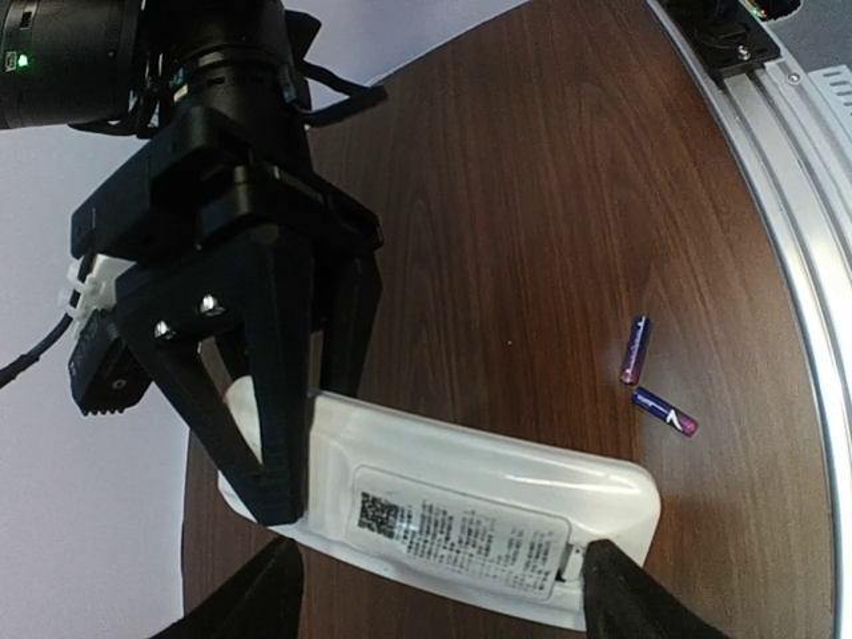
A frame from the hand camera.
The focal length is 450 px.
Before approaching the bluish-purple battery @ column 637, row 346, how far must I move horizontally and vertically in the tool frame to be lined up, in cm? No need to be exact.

Right 12 centimeters / down 3 centimeters

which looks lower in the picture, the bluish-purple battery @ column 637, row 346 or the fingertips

The fingertips

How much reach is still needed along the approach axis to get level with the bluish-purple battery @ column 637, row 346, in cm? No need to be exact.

About 17 centimeters

